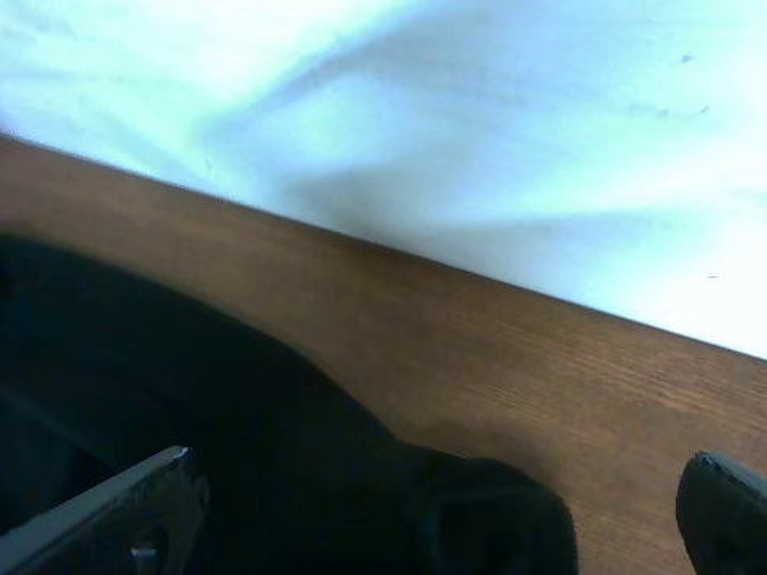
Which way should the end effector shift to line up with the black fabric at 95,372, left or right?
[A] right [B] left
B
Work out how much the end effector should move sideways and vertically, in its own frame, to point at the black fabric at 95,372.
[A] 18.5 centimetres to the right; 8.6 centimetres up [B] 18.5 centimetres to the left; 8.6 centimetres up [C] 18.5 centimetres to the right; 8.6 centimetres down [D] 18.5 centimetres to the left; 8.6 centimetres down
D
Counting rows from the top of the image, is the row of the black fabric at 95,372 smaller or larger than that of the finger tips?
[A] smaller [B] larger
A
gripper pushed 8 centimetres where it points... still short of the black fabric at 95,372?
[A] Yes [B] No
A
